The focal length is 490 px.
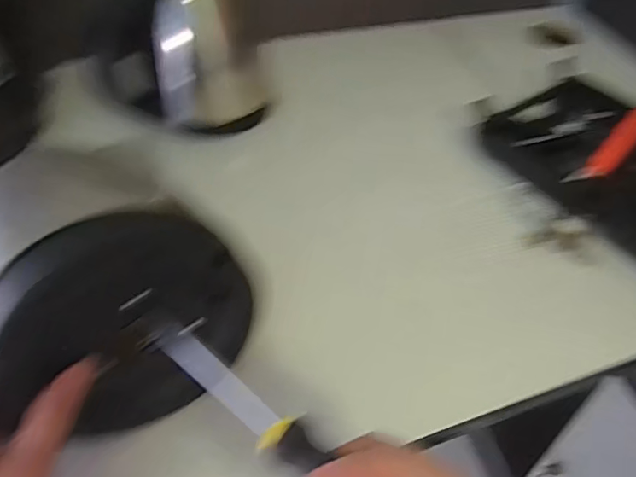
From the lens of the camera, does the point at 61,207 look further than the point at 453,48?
No

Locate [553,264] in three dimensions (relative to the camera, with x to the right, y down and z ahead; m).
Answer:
(0.219, 0.024, 0.428)

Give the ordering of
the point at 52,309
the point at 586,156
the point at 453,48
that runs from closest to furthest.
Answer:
1. the point at 52,309
2. the point at 586,156
3. the point at 453,48

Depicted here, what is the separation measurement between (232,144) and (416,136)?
0.250 metres

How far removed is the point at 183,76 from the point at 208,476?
0.393 m

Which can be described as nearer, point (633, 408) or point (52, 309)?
point (52, 309)

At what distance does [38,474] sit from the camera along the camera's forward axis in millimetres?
289

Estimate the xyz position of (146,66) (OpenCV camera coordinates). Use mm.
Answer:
(-172, -180, 551)

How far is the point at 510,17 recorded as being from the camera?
74.3 centimetres

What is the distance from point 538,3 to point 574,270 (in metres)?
0.544

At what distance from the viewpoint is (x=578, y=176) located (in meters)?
0.487

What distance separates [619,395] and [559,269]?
0.215 meters

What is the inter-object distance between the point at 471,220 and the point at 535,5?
49.2 centimetres

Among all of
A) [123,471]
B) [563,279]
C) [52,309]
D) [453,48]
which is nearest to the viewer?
[52,309]

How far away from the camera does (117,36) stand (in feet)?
1.726

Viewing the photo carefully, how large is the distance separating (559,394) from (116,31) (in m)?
0.528

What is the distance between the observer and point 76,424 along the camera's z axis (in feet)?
0.983

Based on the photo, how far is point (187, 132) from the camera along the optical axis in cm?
58.6

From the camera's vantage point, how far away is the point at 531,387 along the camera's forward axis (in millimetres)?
355

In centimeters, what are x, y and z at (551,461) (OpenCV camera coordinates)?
(34.6, 32.9, 68.2)

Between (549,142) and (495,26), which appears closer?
(549,142)

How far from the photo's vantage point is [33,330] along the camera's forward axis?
0.270 metres

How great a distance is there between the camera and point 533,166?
50.2cm
